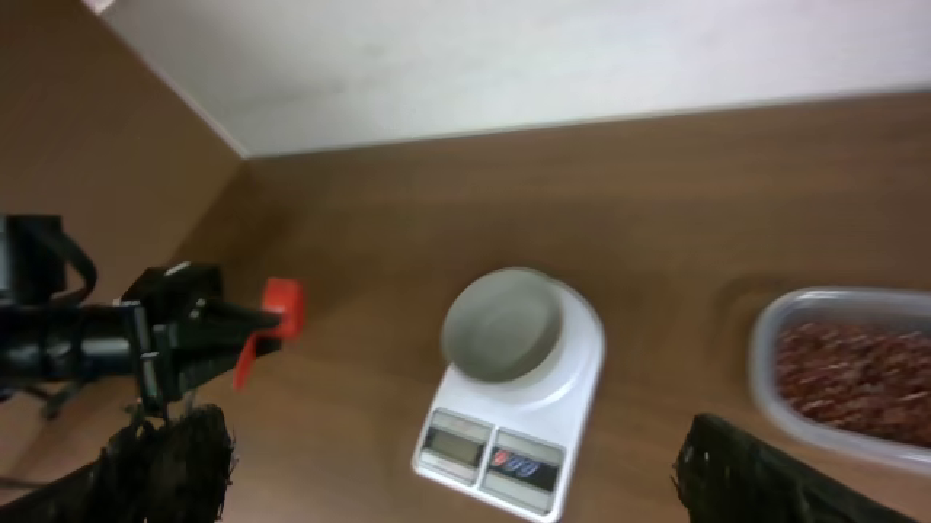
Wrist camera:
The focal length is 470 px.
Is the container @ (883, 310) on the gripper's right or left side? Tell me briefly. Should be right.
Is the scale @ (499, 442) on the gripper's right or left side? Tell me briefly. Should be right.
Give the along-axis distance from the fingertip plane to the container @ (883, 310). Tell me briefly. About 22.0 centimeters along the axis.
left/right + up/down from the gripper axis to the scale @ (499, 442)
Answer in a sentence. To center the scale @ (499, 442) on the tool axis, the gripper moves 3.4 centimeters to the right and 26.6 centimeters down.
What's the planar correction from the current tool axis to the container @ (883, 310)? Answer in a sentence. It's 30.1 centimeters to the right and 10.0 centimeters down in the gripper's frame.
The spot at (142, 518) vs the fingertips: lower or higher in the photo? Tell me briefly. The spot at (142, 518) is lower in the photo.
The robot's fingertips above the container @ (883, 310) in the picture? No.
